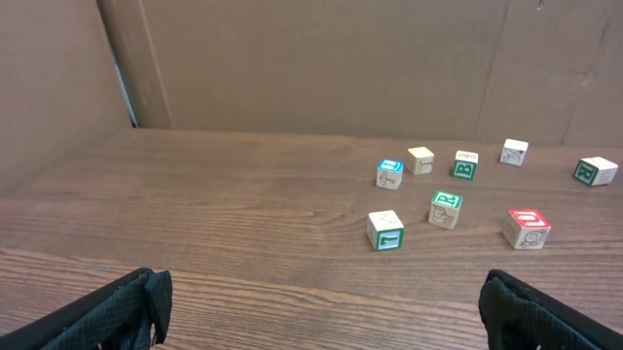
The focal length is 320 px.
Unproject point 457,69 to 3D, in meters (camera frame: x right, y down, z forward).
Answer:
(0.250, -0.183, 0.541)

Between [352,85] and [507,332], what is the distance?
0.561 m

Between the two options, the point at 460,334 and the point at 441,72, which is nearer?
the point at 460,334

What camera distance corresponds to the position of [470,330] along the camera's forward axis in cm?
26.1

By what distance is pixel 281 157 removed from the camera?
1.822 ft

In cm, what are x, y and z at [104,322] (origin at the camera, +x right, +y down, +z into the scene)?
(-4.7, 3.3, 7.1)

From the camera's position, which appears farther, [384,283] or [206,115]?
[206,115]

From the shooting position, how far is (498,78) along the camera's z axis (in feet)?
1.742

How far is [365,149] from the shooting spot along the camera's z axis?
57.1 centimetres

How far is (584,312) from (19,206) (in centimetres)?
68.2

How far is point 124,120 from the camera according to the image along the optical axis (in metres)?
0.758

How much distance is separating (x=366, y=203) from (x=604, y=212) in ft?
0.957

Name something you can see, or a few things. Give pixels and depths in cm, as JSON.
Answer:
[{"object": "brown cardboard wall", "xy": [321, 67], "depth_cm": 60.0}, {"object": "white-green cube", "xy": [385, 230], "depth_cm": 33.3}, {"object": "red cube", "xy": [527, 228], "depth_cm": 32.6}]

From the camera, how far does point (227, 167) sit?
1.725ft

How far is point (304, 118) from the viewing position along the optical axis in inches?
26.10

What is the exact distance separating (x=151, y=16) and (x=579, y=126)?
835 millimetres

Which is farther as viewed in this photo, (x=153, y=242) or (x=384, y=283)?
(x=153, y=242)

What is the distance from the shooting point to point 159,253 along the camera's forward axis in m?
0.353
